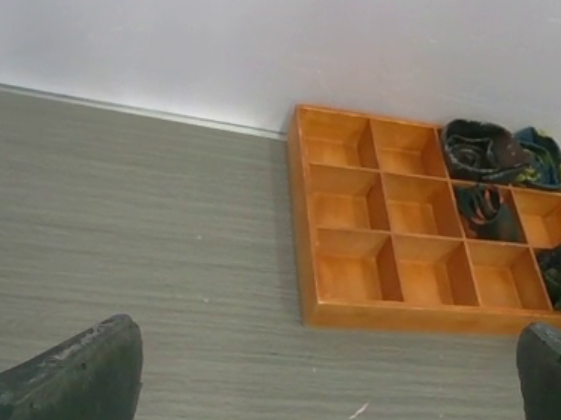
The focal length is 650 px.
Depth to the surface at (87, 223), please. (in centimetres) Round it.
63 cm or so.
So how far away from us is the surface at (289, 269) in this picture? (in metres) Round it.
0.66 m, roughly.
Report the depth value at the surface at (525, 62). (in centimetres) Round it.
71 cm.
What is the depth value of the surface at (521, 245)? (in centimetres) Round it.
Close to 69 cm.
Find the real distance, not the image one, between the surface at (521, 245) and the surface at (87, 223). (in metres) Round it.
Close to 0.45 m.
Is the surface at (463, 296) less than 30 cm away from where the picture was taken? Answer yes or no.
no
